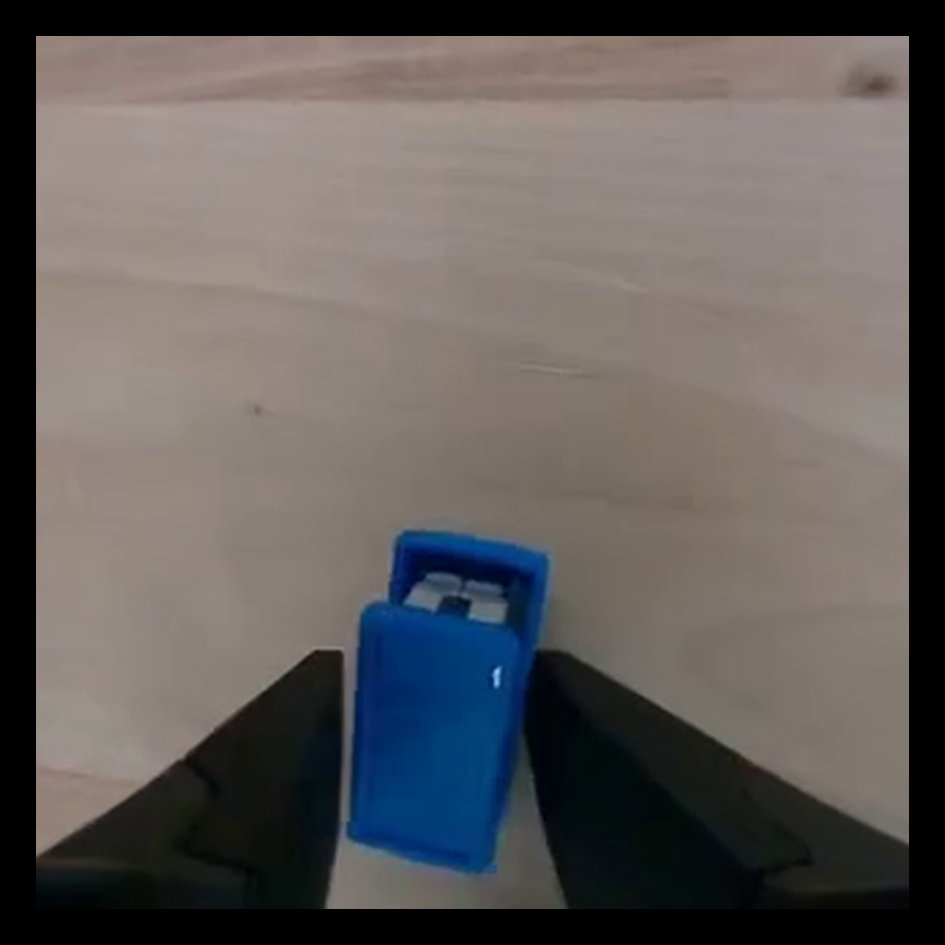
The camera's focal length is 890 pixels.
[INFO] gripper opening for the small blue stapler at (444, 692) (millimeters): 18
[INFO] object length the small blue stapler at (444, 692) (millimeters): 37
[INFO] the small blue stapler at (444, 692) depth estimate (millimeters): 92
